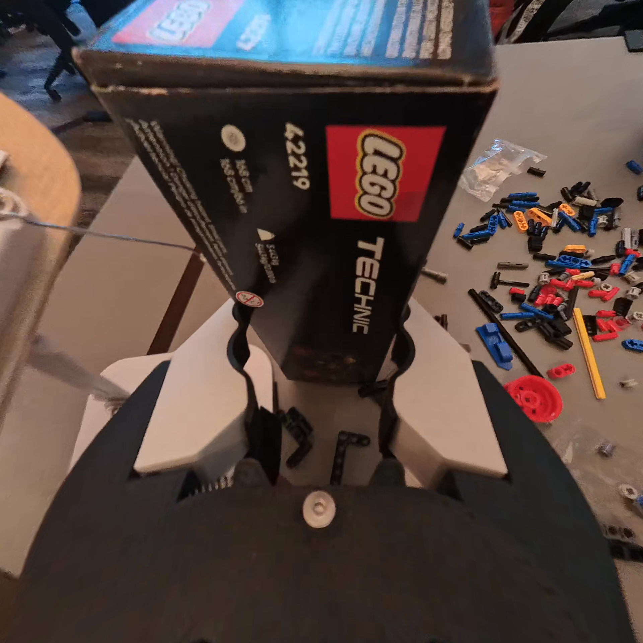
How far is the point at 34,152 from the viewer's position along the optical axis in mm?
113

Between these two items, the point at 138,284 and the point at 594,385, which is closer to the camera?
the point at 594,385

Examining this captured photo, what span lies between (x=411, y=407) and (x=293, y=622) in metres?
0.049

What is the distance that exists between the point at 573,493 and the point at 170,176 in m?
0.109

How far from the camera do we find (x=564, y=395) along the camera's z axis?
201 millimetres

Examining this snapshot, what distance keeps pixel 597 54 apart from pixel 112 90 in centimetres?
58.8

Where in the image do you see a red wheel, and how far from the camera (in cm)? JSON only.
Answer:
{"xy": [532, 398], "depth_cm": 19.3}

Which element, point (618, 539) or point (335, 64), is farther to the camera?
point (618, 539)

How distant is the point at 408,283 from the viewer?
85 mm

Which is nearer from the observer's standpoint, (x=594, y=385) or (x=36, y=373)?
(x=594, y=385)

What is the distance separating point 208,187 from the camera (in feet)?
0.204

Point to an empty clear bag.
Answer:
(497,167)

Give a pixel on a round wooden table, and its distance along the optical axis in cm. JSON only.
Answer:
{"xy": [34, 174], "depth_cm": 11.0}

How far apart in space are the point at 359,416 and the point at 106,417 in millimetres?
218

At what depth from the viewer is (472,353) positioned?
0.731 ft

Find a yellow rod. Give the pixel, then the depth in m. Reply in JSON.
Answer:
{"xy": [588, 351], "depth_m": 0.207}

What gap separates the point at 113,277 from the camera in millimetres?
307

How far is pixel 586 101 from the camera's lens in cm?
31.9

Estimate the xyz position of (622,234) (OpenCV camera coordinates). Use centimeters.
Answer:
(27.2, -7.8, 24.4)

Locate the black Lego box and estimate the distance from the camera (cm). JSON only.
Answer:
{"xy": [295, 195], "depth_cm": 6.1}

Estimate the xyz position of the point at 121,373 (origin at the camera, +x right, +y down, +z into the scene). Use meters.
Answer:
(-0.186, 0.048, 0.251)

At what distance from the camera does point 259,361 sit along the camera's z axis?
0.240 m
